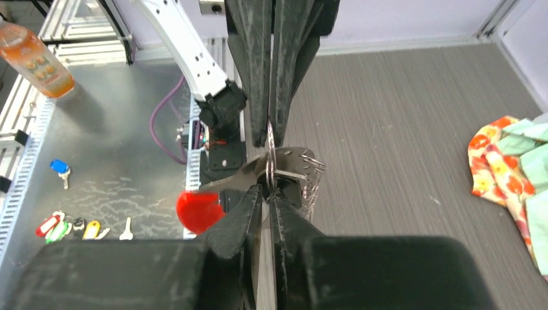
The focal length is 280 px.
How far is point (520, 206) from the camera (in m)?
0.516
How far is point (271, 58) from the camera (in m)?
0.115
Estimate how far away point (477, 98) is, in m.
0.673
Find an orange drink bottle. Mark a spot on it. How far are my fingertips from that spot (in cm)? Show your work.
Where the fingertips would meet: at (264, 192), depth ~ 14.9 cm
Orange drink bottle: at (25, 53), depth ~ 57.6 cm
Ahead = object depth - fingertip depth = 57.6 - 14.9 = 42.7 cm
Right of the fingertips ~ -50.7 cm
Down from the fingertips ~ -23.7 cm
Total distance = sqrt(ahead**2 + right**2 + down**2) = sqrt(42.7**2 + (-50.7)**2 + (-23.7)**2) = 70.4 cm
